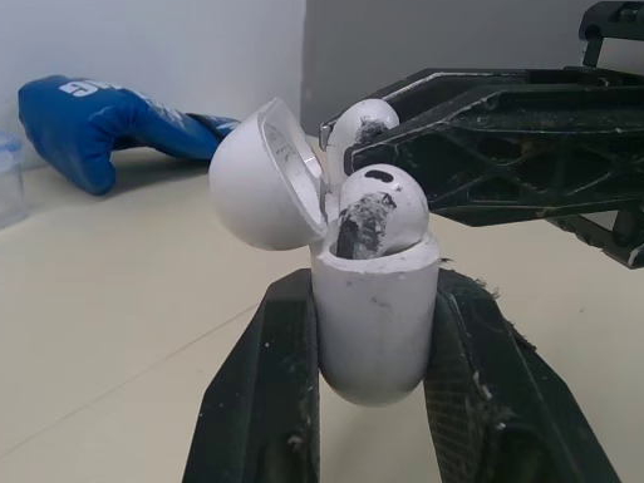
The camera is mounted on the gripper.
Which sits closer to the camera, the point at x=409, y=149 or the point at x=32, y=197, in this frame?
point at x=409, y=149
Where along the depth axis is the white earbud case near x=373, y=318, counting from the camera? I need it in mm. Just the number.
71
How far away does the point at x=328, y=250 sit from the point where this was shot? I need it in mm. Just the number.
71
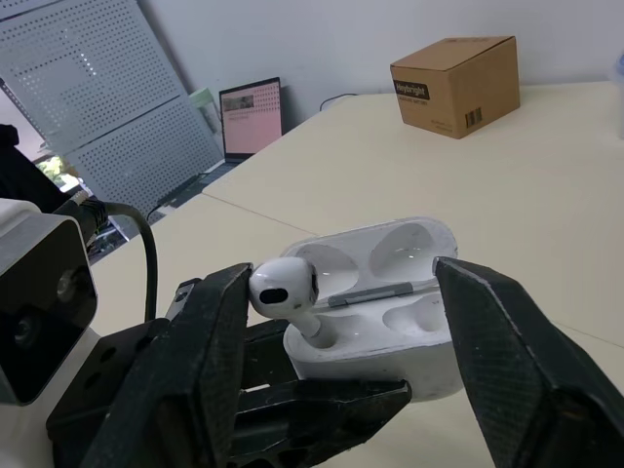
Which sits closer to the camera, the point at x=71, y=85 or the earbud near x=283, y=291, in this frame?
earbud near x=283, y=291
Where along the depth axis is the point at x=466, y=53, counting from the camera? I need it in mm. Just the number.
481
How far away does the point at x=66, y=435 sit from the point where this was shot? I need it in mm. Just the number.
108
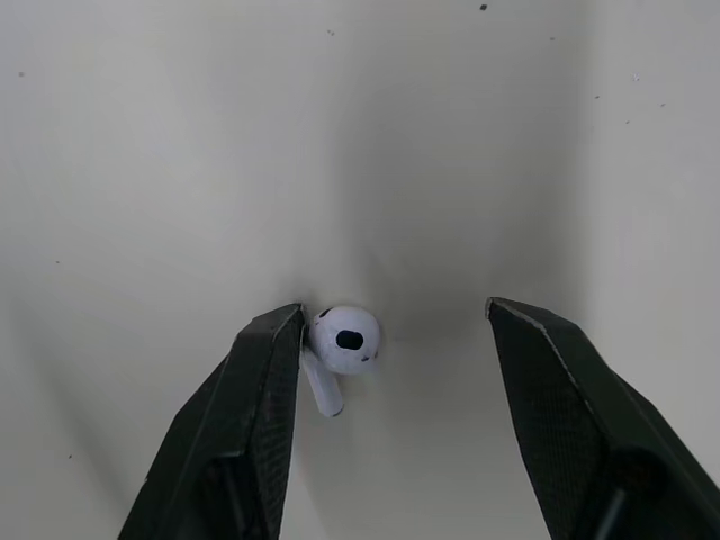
Where along the depth axis is the white earbud near x=343, y=343, counting from the camera? I need it in mm. Just the number.
97
How far away does the point at x=281, y=293 sit from the point where this was shot? I need it in mm. Just the number.
101
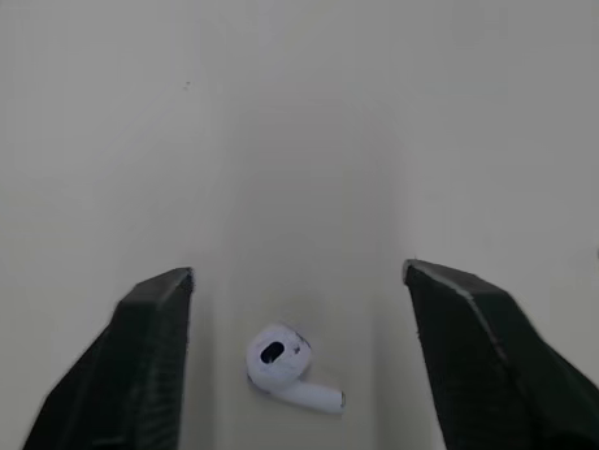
Where along the depth axis is the glossy earbud near x=283, y=368, counting from the camera? I need it in mm. Just the number.
124
How far away does the point at x=304, y=286 sit from the point where this was shot? I need it in mm. Just the number.
132
